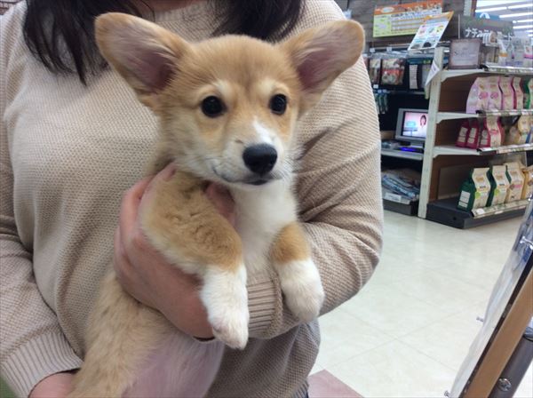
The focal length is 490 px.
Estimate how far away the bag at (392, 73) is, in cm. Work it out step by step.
Edge pixels: (392, 57), (392, 85)
Real span ~ 25.5 cm
Apparent span = 85 - 57 = 28 px
Depth = focal length * real span / apparent span = 490 * 25.5 / 28 = 446.2 cm
